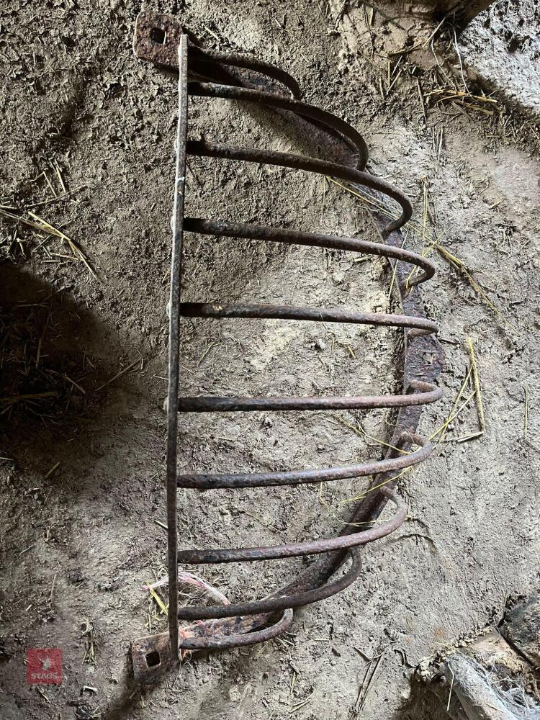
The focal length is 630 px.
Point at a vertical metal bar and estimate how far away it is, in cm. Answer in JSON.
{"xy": [176, 359], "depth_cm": 68.4}
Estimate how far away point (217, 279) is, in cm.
97.7
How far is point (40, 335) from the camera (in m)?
0.91
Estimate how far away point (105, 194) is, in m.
0.94
